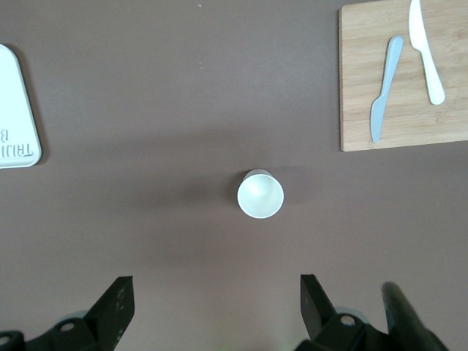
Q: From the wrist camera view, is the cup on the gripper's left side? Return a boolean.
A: False
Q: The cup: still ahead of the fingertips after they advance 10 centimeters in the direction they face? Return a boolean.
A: True
